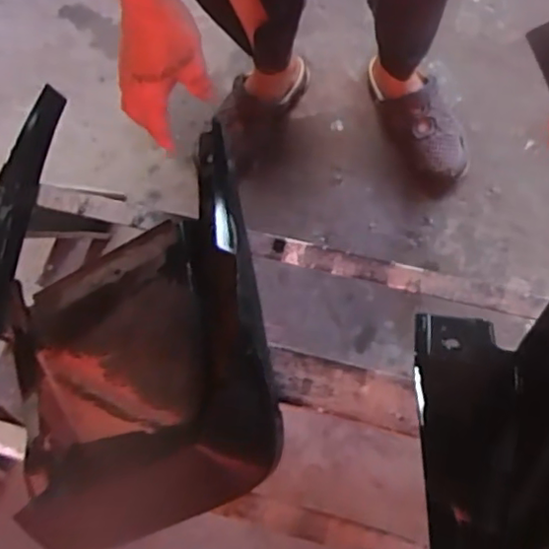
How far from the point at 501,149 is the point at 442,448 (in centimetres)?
62.6

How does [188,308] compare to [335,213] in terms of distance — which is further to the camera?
[335,213]

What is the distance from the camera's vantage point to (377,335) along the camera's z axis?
92.0 cm

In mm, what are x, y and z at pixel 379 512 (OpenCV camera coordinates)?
(150, 314, 864)

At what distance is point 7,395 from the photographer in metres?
0.910

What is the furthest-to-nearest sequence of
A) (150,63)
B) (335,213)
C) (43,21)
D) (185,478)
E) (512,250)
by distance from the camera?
(43,21) → (335,213) → (512,250) → (185,478) → (150,63)

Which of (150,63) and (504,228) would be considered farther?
(504,228)

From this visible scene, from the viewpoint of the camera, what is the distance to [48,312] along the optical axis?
0.591 meters

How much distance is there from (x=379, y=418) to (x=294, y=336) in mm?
361

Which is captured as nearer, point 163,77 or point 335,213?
point 163,77

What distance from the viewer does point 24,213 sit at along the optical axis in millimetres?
686

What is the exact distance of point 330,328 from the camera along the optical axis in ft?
3.103

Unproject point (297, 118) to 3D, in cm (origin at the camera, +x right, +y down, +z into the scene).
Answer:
(4.1, -27.4, 103.0)

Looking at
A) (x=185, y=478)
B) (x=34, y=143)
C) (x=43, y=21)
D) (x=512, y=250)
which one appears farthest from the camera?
(x=43, y=21)

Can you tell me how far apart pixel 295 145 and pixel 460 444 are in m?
0.647

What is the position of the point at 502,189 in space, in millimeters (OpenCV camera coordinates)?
(368, -136, 918)

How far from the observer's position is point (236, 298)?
0.626 m

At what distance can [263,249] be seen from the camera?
643 mm

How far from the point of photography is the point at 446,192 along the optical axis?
949mm

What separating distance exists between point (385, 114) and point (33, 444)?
697 mm

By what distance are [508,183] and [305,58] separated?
42.4 centimetres

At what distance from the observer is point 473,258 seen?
35.34 inches

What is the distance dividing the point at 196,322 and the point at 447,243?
1.522 feet
